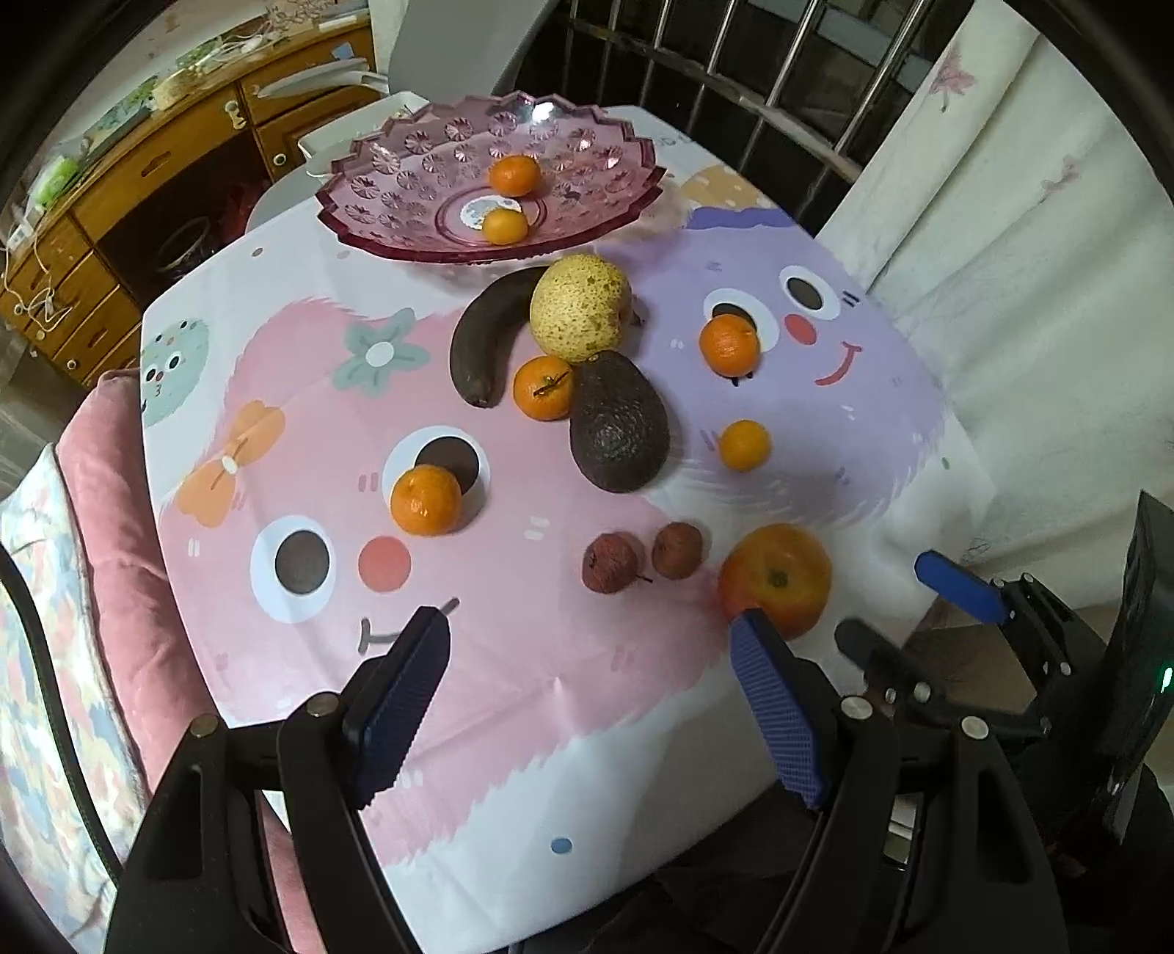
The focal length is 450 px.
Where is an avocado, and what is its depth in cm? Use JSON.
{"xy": [618, 423], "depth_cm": 23.4}
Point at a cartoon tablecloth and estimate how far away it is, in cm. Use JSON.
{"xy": [514, 734], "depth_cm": 22.9}
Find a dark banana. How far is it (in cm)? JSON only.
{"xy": [481, 346], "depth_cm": 26.9}
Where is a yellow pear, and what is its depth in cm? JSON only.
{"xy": [582, 307], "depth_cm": 24.2}
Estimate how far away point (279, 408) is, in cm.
26.6
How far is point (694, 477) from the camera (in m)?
0.285
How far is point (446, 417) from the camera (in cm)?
27.7
